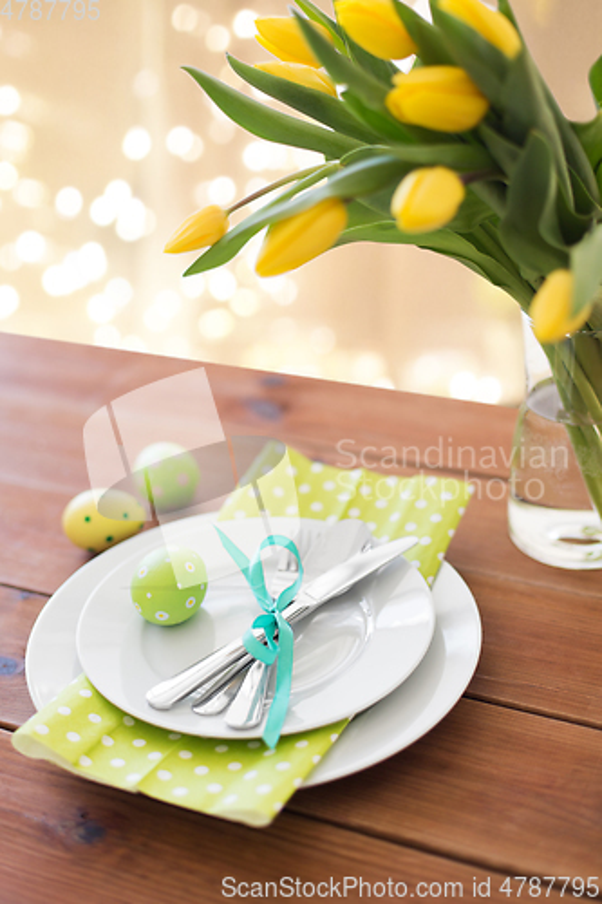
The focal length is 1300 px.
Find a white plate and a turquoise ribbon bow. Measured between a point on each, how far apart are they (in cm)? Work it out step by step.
White plate: at (362, 731), depth ≈ 72.5 cm
Turquoise ribbon bow: at (270, 626), depth ≈ 78.0 cm
Gap in the image plane ≈ 7.4 cm
Depth gap = 78.0 − 72.5 = 5.5 cm
Distance = √(gap in the image plane² + depth gap²) = √(7.4² + 5.5²) = 9.2 cm
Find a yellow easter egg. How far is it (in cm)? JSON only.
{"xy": [103, 523], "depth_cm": 91.6}
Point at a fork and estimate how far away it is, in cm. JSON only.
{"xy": [235, 675], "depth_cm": 75.5}
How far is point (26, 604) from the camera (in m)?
0.859
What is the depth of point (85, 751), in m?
0.710
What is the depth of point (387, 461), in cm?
103.1
